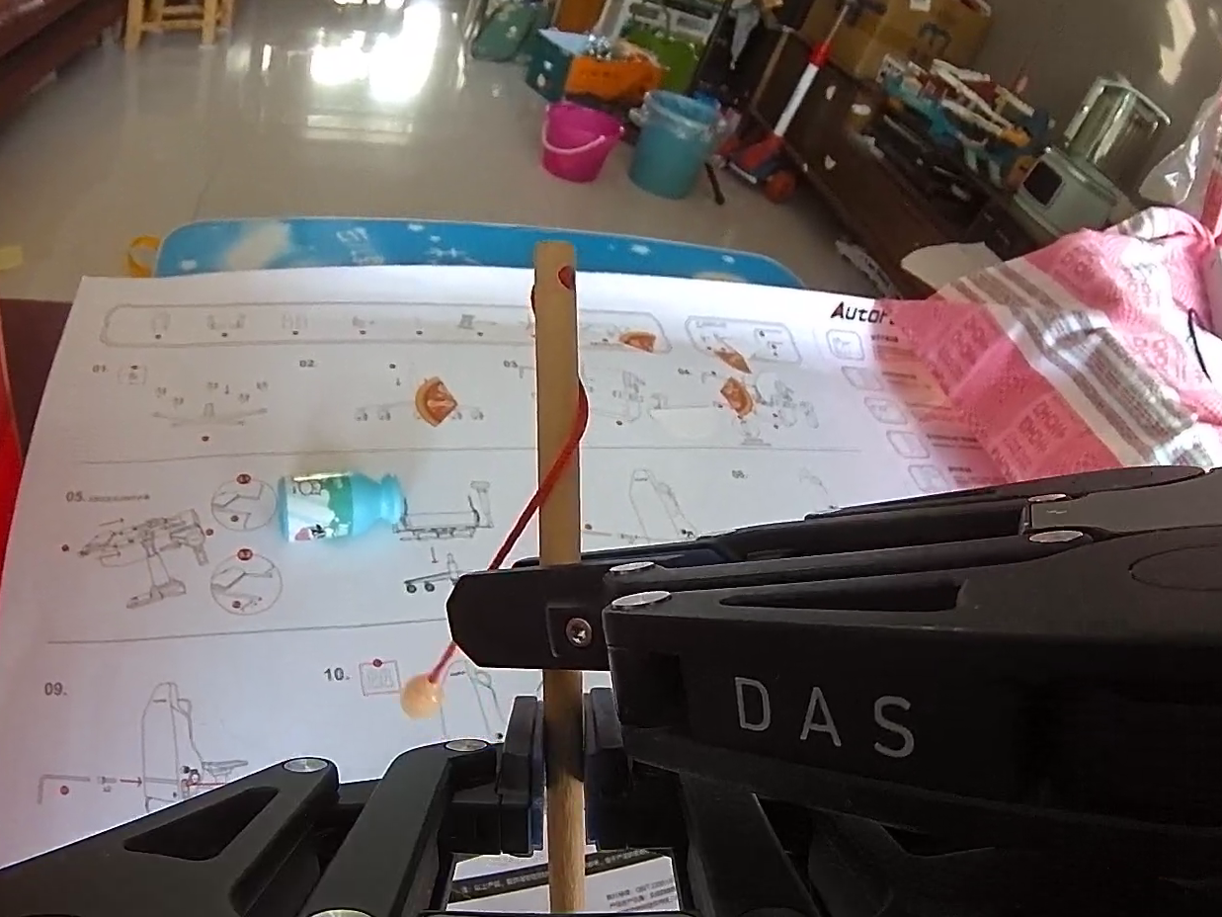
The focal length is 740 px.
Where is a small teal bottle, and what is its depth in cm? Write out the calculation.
Location: (320, 505)
Endpoints: (339, 472), (344, 537)
Size in pixels = sqrt((344 - 339)^2 + (537 - 472)^2) = 65 px
Real size ≈ 3.2 cm
Depth = focal length * real size / size in pixels = 740 * 3.2 / 65 = 36.4 cm
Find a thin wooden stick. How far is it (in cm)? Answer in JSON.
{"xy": [556, 340], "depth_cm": 13.8}
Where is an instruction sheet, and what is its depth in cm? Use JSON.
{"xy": [178, 648], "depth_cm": 30.5}
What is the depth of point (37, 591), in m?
0.294
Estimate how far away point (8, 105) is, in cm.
121.7
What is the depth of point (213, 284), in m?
0.459
